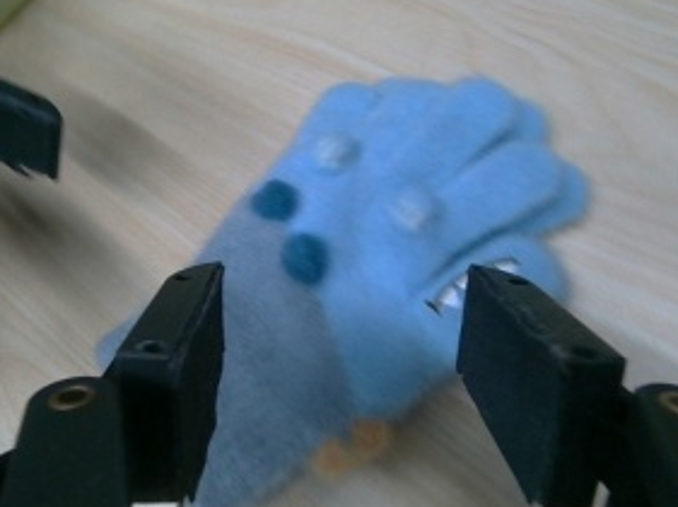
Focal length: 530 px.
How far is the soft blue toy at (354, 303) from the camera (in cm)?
14.0
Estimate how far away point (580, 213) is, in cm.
14.2
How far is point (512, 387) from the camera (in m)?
0.081
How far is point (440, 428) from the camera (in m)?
0.135
